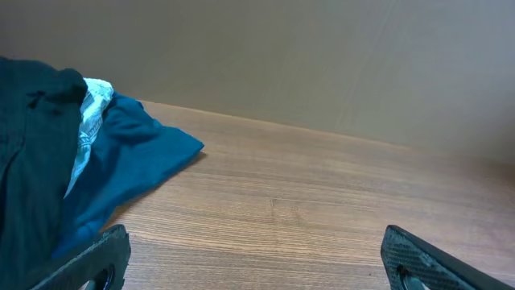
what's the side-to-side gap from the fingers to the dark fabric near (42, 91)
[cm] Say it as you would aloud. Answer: Twenty-nine centimetres to the left.
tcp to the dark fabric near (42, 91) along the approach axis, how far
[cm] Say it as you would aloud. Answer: Twenty-seven centimetres.
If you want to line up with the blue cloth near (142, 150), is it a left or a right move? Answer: Left.
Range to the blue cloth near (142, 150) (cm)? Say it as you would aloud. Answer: Forty centimetres.
